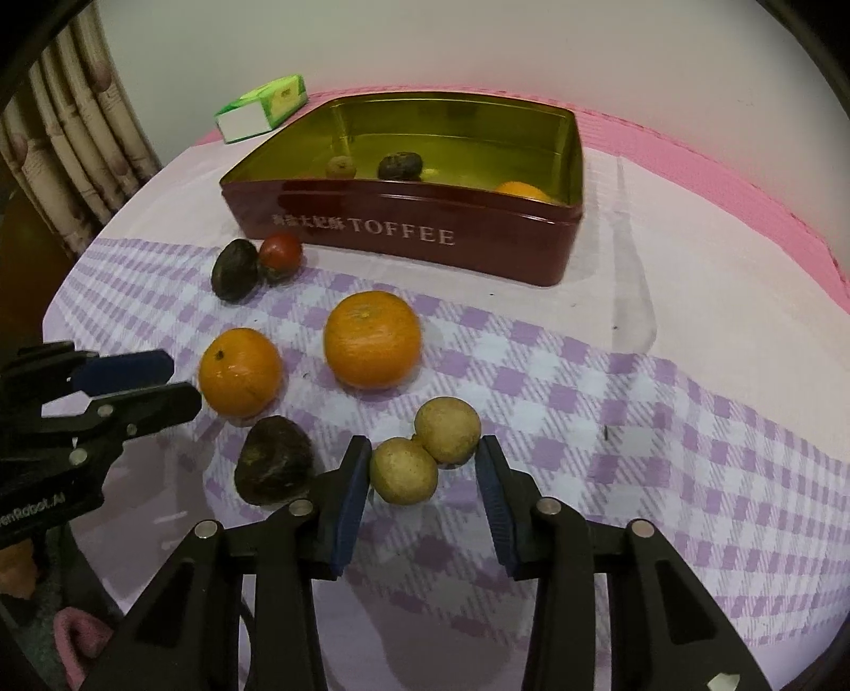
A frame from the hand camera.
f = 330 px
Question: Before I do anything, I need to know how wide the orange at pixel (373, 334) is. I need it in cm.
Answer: 4.0 centimetres

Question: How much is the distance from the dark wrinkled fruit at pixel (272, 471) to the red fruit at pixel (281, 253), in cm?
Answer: 12.3 centimetres

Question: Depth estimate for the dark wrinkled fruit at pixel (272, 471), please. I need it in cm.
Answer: 10.4 centimetres

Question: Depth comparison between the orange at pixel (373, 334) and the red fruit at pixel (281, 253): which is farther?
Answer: the red fruit

